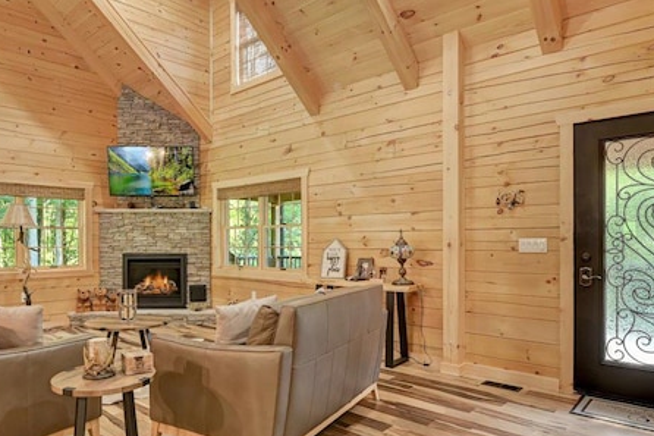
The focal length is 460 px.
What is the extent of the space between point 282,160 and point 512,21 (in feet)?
9.30

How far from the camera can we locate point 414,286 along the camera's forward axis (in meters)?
4.33

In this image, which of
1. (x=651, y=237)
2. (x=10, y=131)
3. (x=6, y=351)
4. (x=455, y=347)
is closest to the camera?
(x=6, y=351)

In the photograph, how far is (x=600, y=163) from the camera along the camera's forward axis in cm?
363

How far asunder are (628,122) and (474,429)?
2.41m

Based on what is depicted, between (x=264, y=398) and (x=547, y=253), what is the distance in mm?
2671

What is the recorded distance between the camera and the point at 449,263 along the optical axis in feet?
13.7

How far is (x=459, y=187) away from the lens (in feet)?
13.7

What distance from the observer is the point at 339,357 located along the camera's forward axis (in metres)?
2.78

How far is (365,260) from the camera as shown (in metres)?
4.85

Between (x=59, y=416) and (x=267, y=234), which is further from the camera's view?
(x=267, y=234)

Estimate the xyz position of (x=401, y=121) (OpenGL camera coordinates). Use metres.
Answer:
(0.71, 0.95, -4.67)

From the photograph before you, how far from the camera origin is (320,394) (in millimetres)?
2602

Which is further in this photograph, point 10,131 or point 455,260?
point 10,131

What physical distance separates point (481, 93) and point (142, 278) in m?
5.00

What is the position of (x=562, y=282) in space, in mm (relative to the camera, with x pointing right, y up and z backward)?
(1796, -502, -3741)

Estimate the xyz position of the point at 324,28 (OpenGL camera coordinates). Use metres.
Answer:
(-0.04, 1.90, -4.73)

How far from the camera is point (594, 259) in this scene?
364 centimetres

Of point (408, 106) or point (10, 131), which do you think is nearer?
point (408, 106)

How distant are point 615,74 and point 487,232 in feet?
4.81

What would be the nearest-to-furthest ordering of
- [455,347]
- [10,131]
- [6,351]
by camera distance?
[6,351] < [455,347] < [10,131]

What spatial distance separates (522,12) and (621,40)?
2.39 feet

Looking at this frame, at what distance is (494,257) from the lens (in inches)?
161
